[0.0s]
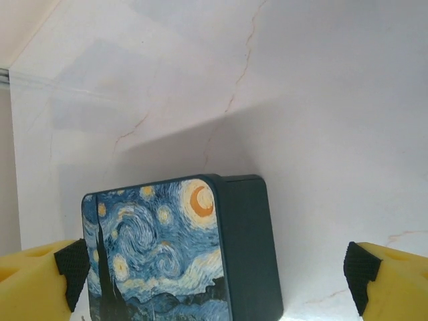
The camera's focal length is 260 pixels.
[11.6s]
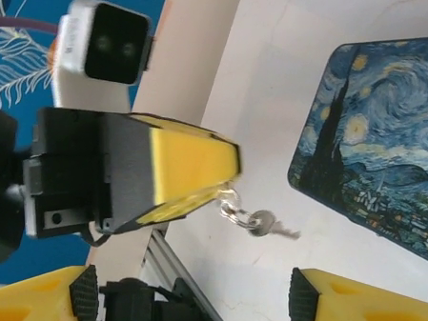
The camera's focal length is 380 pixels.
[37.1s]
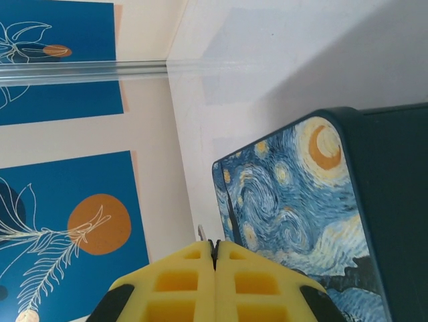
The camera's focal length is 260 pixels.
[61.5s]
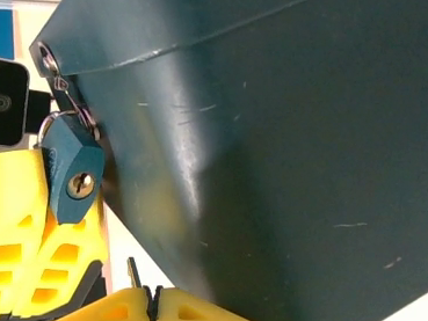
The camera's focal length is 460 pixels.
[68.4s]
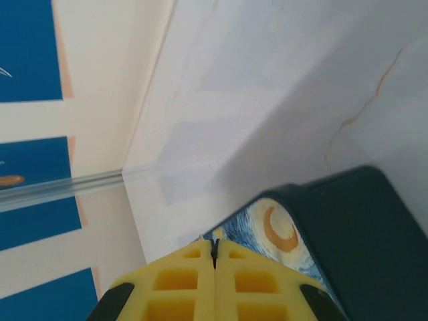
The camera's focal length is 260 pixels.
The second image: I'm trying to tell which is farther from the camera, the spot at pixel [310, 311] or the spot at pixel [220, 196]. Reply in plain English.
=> The spot at pixel [220, 196] sits farther back.
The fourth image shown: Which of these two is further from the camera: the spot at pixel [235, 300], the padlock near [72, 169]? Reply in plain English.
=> Looks like the padlock near [72, 169].
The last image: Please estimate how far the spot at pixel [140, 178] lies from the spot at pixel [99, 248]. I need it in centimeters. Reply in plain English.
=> 28.1 cm
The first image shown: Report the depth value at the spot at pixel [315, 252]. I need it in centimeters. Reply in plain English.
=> Somewhere near 20.0 cm.
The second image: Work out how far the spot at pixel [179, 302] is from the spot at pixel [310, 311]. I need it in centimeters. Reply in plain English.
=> It comes to 53.1 cm.
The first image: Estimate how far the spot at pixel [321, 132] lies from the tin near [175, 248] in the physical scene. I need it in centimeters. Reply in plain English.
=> 13.8 cm or so.
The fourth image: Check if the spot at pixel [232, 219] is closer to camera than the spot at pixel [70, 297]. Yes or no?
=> yes
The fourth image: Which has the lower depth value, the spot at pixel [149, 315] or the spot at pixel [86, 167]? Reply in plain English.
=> The spot at pixel [149, 315] is in front.
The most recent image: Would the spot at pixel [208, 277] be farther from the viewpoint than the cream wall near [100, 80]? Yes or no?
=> no
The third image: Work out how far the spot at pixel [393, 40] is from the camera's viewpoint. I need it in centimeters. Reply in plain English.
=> About 15.4 cm from the camera.
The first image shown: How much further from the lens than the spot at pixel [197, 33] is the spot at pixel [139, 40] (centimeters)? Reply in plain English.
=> 5.8 cm.
